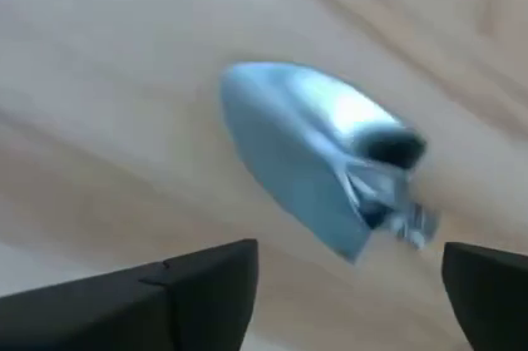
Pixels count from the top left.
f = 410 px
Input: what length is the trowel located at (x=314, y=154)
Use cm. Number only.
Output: 9.0
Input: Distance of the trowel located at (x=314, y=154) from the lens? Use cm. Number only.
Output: 12.9
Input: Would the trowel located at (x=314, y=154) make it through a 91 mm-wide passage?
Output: yes
